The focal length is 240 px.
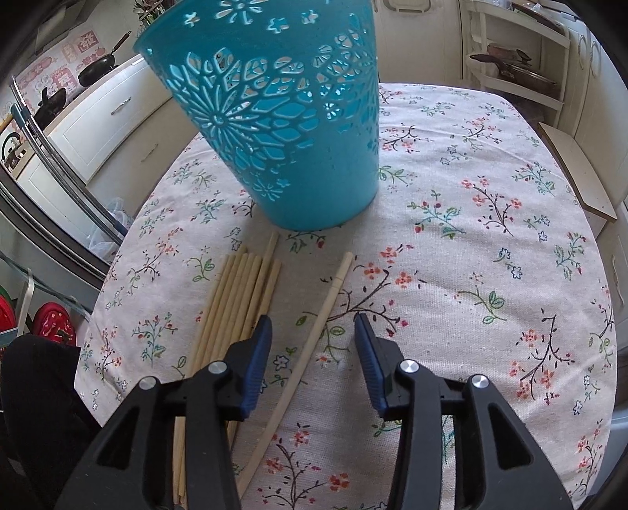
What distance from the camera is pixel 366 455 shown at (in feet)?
0.287

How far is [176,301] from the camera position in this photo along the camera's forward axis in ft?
0.546

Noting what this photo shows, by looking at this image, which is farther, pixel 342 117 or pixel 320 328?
pixel 320 328

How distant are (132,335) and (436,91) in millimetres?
449

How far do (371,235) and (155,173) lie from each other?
135.0 cm

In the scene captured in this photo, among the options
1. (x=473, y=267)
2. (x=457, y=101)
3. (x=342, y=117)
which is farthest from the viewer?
(x=457, y=101)

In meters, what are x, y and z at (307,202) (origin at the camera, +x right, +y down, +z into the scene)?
(-0.004, -0.036, 0.142)

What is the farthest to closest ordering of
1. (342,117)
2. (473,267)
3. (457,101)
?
(457,101)
(473,267)
(342,117)

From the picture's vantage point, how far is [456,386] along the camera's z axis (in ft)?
0.222

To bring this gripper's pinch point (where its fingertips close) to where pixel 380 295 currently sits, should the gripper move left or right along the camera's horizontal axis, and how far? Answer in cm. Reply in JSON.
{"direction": "right", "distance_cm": 3.7}

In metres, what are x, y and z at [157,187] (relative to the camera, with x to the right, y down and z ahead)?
(-0.216, -0.103, 0.269)

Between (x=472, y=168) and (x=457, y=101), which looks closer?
(x=472, y=168)

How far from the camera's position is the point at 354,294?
0.137 m

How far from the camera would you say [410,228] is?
149 mm

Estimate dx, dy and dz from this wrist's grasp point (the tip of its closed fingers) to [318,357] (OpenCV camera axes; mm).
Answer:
(1, 15, -6)

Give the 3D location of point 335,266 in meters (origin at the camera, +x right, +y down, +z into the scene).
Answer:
(0.013, 0.003, 0.149)

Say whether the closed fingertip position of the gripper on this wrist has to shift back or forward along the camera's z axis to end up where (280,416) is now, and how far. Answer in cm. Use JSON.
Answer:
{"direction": "back", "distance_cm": 2.0}

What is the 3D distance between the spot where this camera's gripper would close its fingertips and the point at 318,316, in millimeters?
9

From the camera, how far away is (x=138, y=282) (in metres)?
0.190

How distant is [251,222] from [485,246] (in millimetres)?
173

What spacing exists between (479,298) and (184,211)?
265 millimetres

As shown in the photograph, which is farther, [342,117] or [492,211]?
[492,211]

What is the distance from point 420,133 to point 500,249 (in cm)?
14.2

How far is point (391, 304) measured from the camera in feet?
0.420

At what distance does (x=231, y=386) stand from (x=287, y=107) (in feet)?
0.357

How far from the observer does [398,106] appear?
23.1 cm

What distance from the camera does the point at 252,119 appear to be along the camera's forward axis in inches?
3.46
